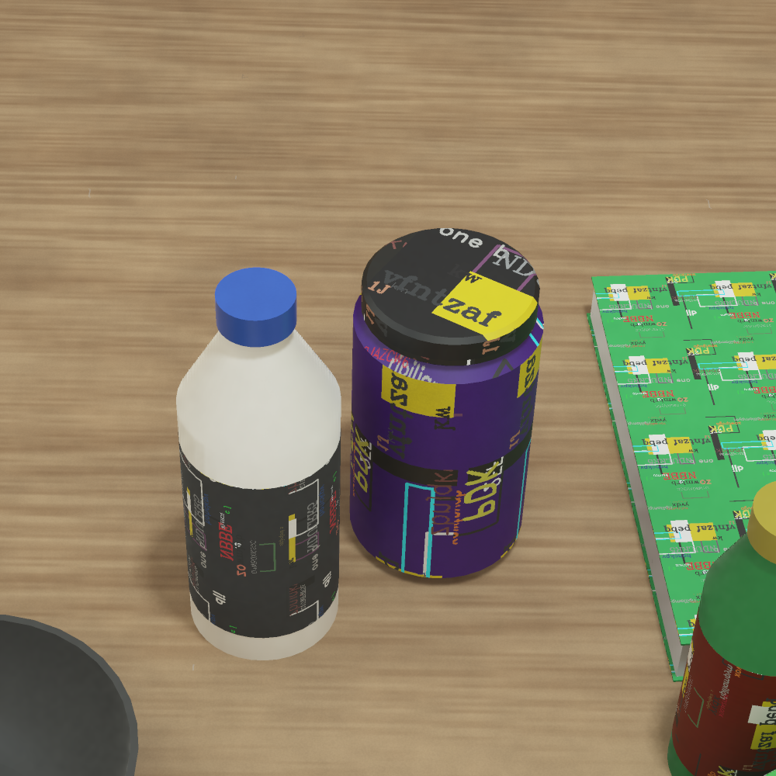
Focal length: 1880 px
**What's the depth to the bottle at column 261, row 476?
A. 41.3 cm B. 24.0 cm C. 71.1 cm**
C

**What's the depth to the jar at column 443, row 400?
A. 74.1 cm B. 39.3 cm**
A

**What's the depth to the spot at column 688, row 591?
A. 78.8 cm B. 50.4 cm**
A

**What's the depth to the spot at column 130, row 545?
A. 282.6 cm B. 153.3 cm C. 83.2 cm**
C

**What's the depth to the spot at column 463, row 533?
A. 79.7 cm B. 54.1 cm**
A

**What's the depth to the spot at column 585, row 761?
A. 35.2 cm B. 75.5 cm C. 16.5 cm D. 7.7 cm**
B

